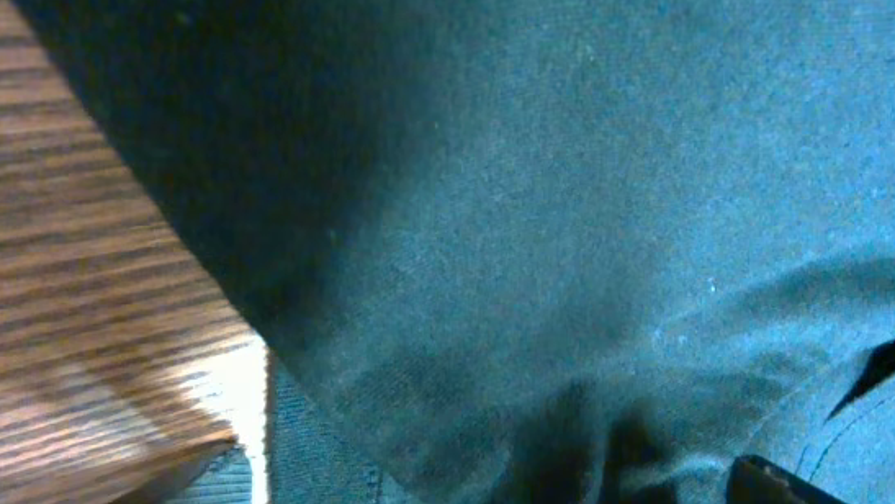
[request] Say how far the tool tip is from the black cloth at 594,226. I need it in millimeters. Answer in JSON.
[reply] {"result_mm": 49}
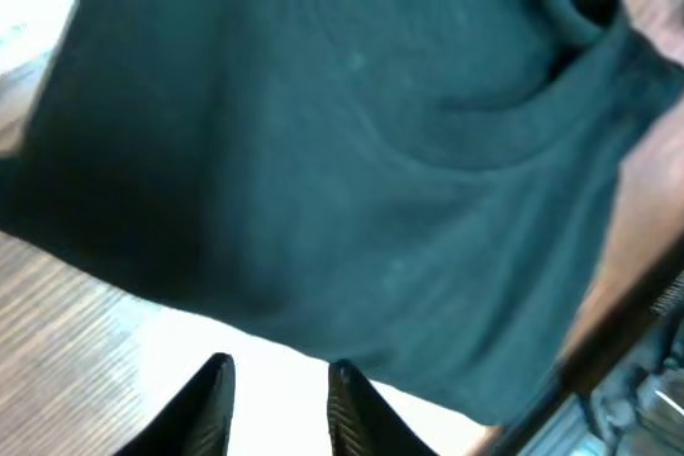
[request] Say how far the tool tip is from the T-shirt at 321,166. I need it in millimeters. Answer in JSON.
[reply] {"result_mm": 93}
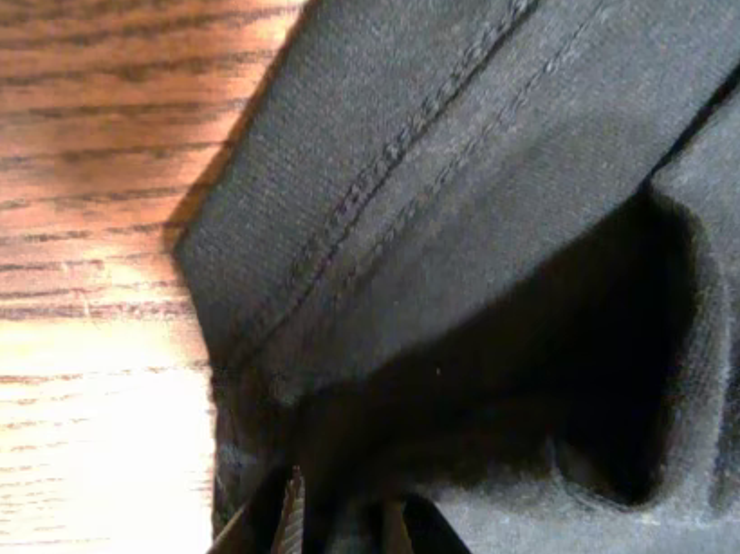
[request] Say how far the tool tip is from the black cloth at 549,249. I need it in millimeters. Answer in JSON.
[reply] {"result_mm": 53}
